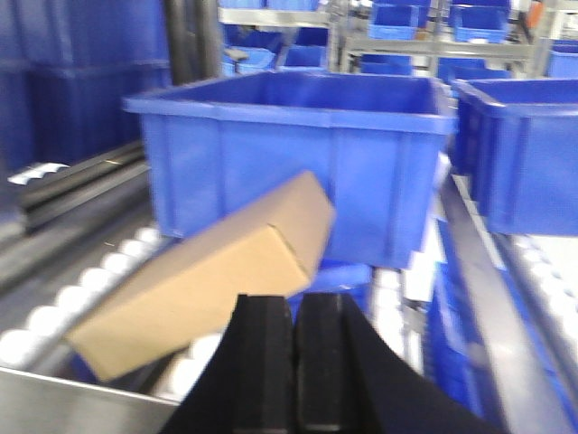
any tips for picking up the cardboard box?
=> grip it gently so it doesn't crush
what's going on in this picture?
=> a brown cardboard box sits tilted on conveyor rollers in front of a blue plastic bin, with more blue bins around and a dark gripper at the bottom edge.
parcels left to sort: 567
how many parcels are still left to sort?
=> 567 parcels
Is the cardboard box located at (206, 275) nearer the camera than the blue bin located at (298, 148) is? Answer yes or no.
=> yes
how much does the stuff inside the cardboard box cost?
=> can't tell from the photo
